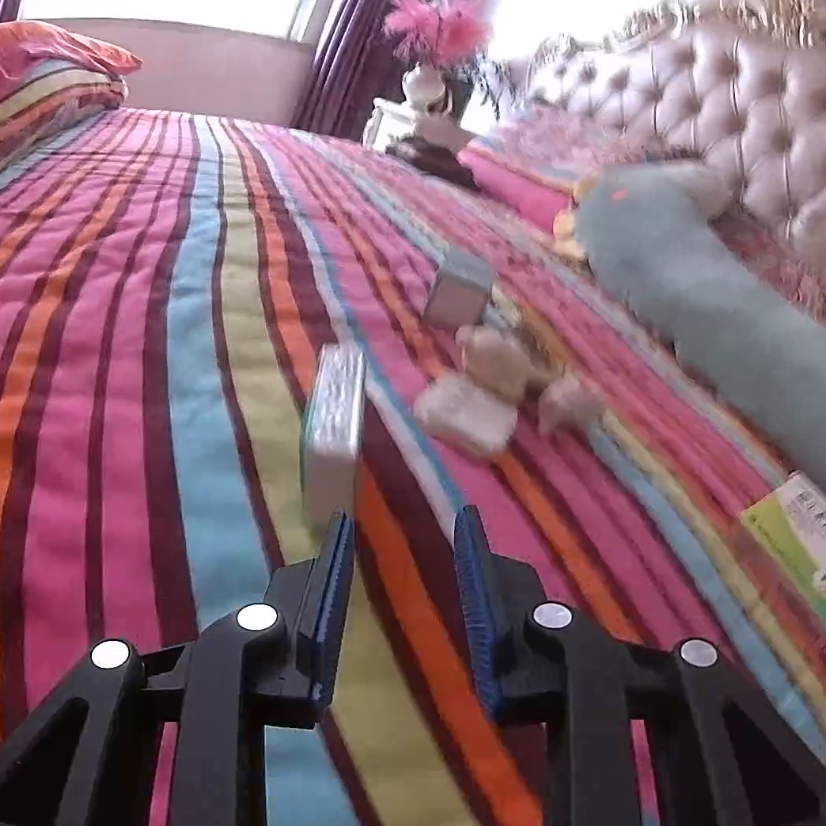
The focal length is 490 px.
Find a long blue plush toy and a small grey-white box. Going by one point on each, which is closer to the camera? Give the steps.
Long blue plush toy: pixel (792, 341), depth ~ 51.3 cm
Small grey-white box: pixel (461, 289), depth ~ 38.4 cm
Depths: 38.4 < 51.3
Closer: small grey-white box
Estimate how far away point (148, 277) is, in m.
0.307
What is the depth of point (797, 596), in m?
0.263
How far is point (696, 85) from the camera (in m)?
0.817
